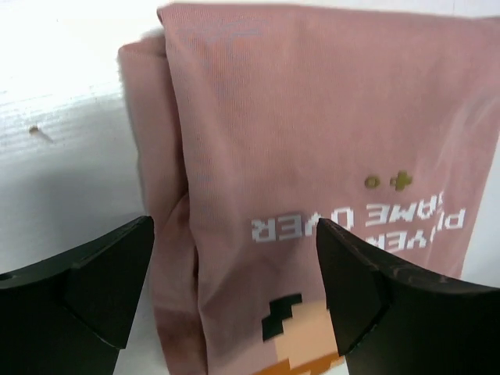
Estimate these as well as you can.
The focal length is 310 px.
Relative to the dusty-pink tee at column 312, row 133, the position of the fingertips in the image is lower.
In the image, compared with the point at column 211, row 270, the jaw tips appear higher.
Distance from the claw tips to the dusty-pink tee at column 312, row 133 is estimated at 6 cm.
